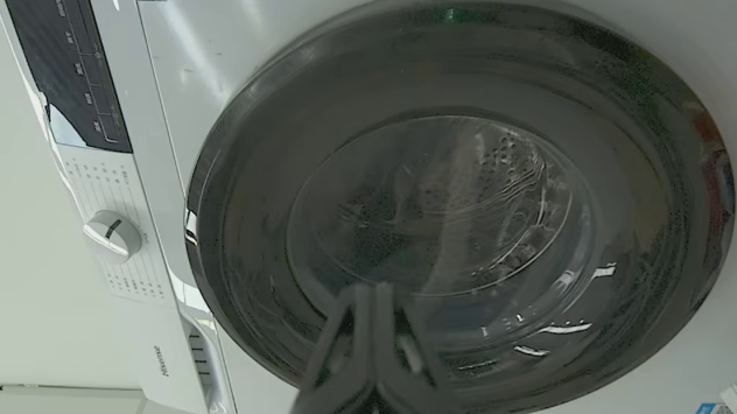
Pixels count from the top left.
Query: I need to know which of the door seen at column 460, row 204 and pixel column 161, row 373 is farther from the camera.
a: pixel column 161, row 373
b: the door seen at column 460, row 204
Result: a
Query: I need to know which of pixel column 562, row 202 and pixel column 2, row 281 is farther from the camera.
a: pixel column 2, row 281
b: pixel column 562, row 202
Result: a
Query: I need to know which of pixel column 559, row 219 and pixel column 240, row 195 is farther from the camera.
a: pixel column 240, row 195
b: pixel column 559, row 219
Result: b
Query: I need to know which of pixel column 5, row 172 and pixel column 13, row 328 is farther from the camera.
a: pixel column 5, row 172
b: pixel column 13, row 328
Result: b
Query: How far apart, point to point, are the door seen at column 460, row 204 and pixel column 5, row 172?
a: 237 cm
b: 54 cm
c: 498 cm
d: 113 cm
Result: d
